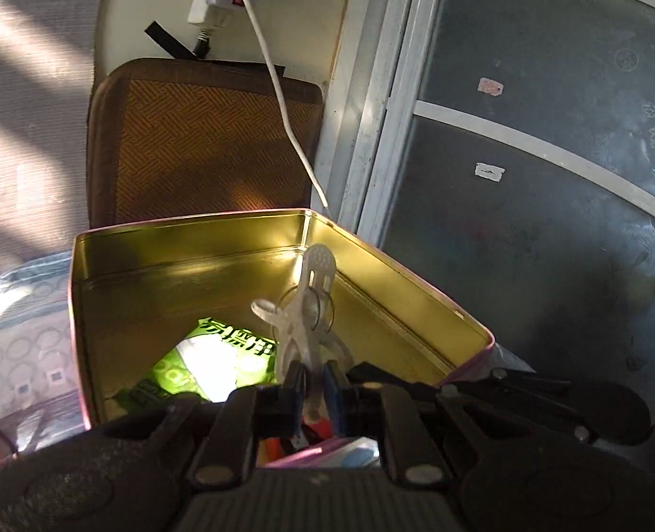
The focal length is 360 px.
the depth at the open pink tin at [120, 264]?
Approximately 13.8 in.
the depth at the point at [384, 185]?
Approximately 21.1 in.
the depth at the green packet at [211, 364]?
Approximately 9.8 in.
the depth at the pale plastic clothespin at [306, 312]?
Approximately 6.8 in.
